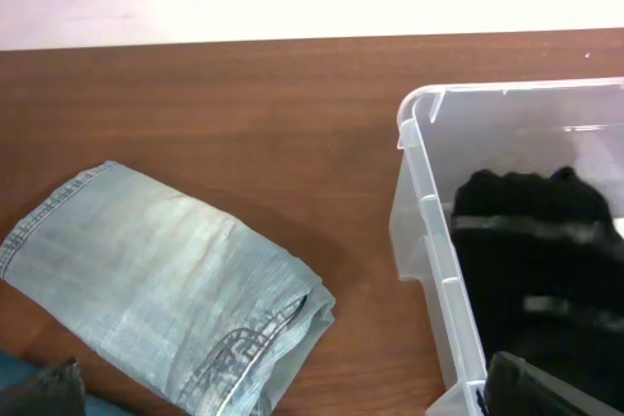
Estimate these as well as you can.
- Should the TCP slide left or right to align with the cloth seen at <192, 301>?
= left
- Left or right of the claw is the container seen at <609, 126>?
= right
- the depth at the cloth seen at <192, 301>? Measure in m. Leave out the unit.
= 0.309
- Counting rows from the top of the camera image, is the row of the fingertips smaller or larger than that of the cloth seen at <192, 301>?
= larger
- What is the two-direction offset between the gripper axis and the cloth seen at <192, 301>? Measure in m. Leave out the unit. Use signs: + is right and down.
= [-0.072, 0.111]
